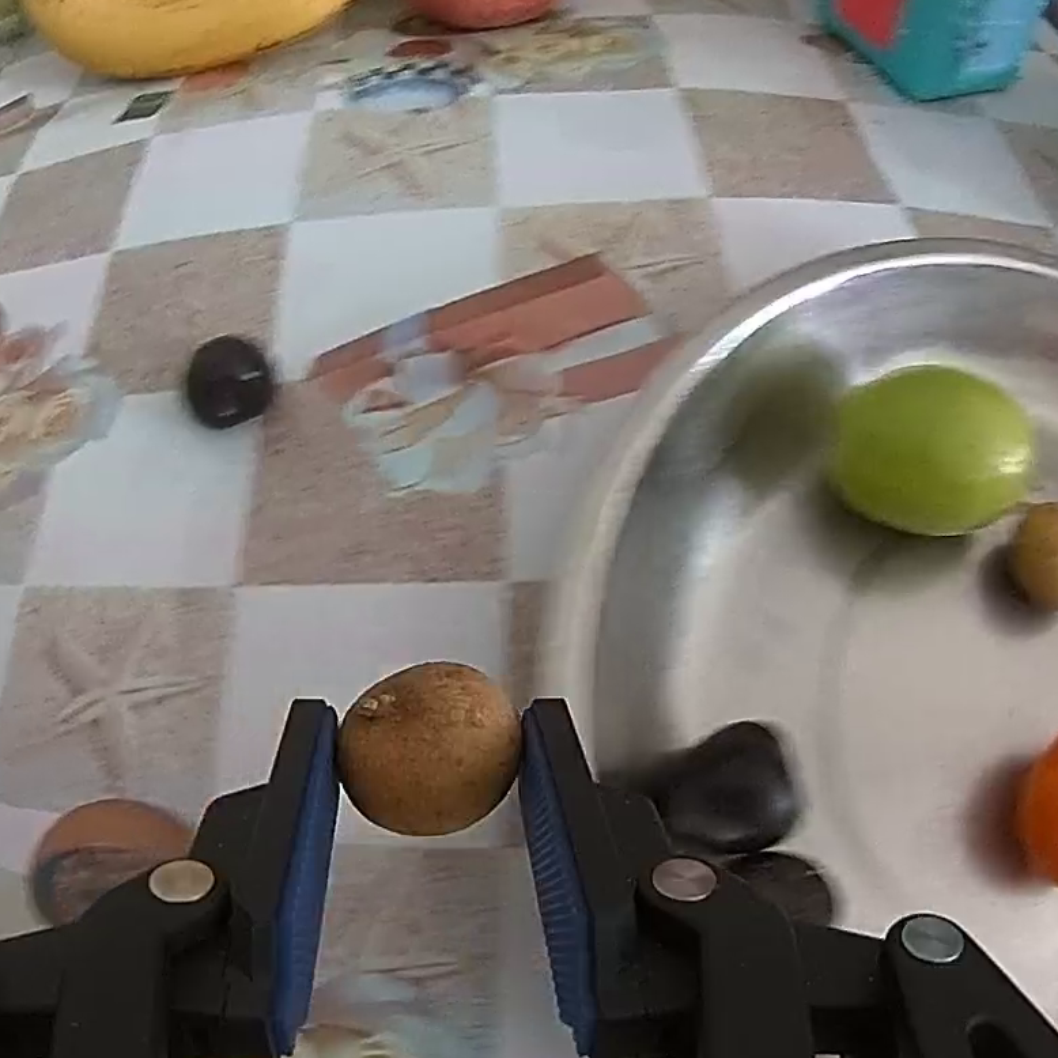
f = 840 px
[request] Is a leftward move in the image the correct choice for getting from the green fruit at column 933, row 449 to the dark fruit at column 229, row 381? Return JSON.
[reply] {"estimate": "yes"}
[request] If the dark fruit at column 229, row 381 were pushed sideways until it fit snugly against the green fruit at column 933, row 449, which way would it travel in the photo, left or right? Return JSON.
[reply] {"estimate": "right"}
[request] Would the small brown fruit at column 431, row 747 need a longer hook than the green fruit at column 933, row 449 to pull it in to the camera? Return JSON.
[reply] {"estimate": "no"}
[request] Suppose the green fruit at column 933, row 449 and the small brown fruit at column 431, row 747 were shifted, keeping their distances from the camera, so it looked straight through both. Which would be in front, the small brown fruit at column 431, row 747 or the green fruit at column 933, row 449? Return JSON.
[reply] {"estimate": "the small brown fruit"}
